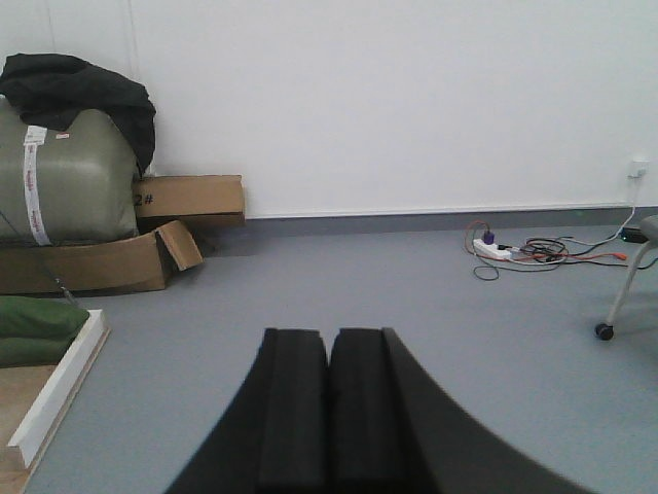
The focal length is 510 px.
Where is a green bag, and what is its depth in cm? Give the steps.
Position in the image: (39, 329)
Edge pixels: (44, 300), (44, 363)
Apparent size = 363 - 300 = 63 px
Actual size ≈ 19.7 cm
Depth = focal length × actual size / apparent size = 510 × 19.7 / 63 = 159.5 cm
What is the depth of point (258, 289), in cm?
208.1
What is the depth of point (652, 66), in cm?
247.2
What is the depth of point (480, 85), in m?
2.434
